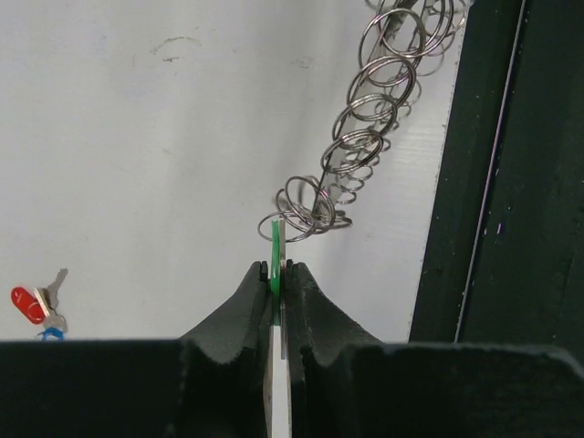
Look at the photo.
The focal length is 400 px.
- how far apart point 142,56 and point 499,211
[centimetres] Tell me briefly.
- Between point 142,56 and point 499,211, the distance is 31.8 centimetres.
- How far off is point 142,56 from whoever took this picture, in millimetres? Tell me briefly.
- In this image, the depth of point 142,56 is roughly 344 millimetres.
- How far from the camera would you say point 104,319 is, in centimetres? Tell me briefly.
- The distance between the lens and point 104,319 is 38.0 centimetres.
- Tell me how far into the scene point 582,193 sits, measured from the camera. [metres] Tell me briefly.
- From the lens, point 582,193 is about 0.273 metres away.
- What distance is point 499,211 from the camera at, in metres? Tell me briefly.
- Point 499,211 has a depth from the camera of 0.289 metres.
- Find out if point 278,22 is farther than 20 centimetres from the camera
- Yes.
